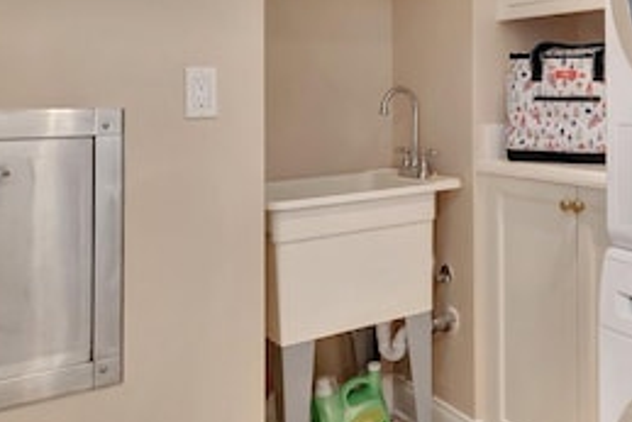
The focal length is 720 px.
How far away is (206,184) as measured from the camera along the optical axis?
1.92 m

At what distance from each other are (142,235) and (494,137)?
1114 mm

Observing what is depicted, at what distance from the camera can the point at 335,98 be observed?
8.78 feet

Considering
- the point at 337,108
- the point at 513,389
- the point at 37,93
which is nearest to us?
the point at 37,93

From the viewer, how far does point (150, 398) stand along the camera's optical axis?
1937mm

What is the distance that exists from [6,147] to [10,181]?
74 mm

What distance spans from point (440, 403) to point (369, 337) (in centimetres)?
35

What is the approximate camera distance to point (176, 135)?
187cm

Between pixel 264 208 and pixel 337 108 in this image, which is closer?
pixel 264 208

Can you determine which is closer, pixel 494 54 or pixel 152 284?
pixel 152 284

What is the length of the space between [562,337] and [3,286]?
1379 millimetres

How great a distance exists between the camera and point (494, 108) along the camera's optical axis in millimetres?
2327

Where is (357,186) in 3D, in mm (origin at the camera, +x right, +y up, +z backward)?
(159, 92, -2667)

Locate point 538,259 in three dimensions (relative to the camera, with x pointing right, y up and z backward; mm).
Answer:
(657, -151, -2093)

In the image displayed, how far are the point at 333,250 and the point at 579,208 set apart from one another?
0.73m

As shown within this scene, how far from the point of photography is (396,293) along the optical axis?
7.57ft

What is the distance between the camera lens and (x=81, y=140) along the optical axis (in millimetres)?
1774

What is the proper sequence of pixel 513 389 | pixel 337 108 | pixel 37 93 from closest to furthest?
pixel 37 93
pixel 513 389
pixel 337 108

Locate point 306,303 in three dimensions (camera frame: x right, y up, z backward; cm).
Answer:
(-1, -25, -218)

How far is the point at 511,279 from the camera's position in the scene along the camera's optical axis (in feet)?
7.30

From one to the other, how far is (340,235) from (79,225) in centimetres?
70

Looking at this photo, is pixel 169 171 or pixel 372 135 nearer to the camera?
pixel 169 171

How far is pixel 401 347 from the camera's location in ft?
8.22
